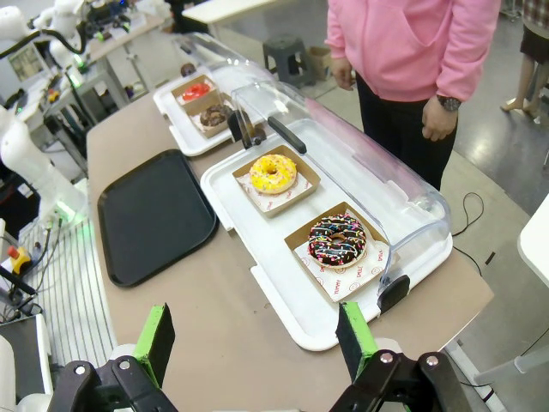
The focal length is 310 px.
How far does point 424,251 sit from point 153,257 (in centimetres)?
49.9

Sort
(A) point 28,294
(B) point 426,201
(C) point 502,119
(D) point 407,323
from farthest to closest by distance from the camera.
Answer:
(C) point 502,119, (A) point 28,294, (D) point 407,323, (B) point 426,201

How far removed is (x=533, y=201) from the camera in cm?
136.2

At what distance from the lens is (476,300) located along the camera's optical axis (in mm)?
407

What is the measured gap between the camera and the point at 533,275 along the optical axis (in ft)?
3.740

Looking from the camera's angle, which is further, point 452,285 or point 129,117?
point 129,117

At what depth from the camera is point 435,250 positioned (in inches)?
17.72

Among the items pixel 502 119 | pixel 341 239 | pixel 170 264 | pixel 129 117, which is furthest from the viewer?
pixel 502 119

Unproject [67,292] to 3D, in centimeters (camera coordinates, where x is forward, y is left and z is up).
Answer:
(75.2, 61.2, -23.6)

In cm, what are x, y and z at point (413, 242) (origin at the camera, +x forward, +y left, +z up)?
(34.8, -16.7, -3.7)

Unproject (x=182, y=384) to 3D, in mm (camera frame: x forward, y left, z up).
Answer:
(429, 148, -276)

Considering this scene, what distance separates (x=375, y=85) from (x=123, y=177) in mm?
734

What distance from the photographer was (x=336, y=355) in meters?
0.414

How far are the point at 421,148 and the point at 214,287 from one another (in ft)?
2.436

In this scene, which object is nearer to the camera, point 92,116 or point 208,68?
point 208,68

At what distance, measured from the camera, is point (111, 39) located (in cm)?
194.4

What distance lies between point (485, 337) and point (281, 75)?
89.19 inches

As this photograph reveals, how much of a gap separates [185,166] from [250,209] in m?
0.240

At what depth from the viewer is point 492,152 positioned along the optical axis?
163.4 cm

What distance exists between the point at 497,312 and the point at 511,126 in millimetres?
1423

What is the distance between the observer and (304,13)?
326.7 centimetres

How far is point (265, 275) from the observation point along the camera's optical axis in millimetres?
489

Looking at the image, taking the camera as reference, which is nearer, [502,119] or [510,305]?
[510,305]
